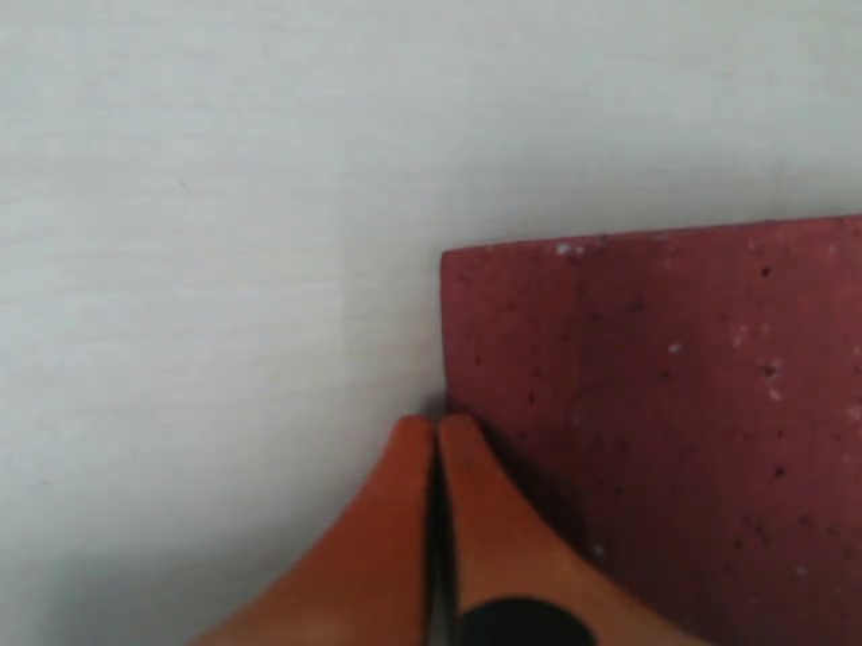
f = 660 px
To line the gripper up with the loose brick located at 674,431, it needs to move 3 cm right.
